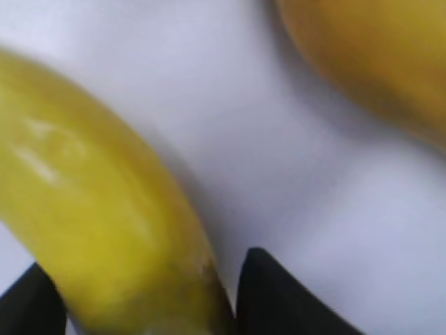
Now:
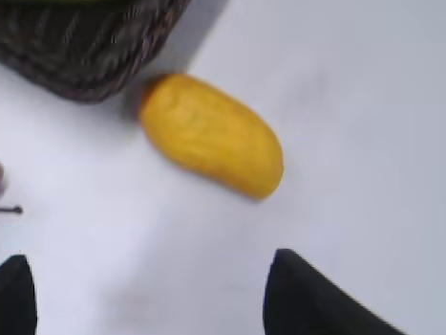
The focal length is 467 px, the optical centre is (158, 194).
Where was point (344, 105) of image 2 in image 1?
out of view
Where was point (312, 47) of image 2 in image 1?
out of view
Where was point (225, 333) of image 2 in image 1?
out of view
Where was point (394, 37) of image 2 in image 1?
out of view
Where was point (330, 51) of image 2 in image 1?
out of view
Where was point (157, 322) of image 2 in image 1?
out of view
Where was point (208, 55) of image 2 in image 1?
out of view
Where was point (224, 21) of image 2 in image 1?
out of view
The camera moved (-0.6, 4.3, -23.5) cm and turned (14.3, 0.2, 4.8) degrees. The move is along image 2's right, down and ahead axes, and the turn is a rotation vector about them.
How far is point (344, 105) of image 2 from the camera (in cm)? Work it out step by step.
Match in image 1: out of view, so can't triangulate
Estimated depth ≈ 34.4 cm
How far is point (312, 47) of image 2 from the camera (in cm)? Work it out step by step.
Match in image 1: out of view, so can't triangulate
Estimated depth ≈ 33.7 cm
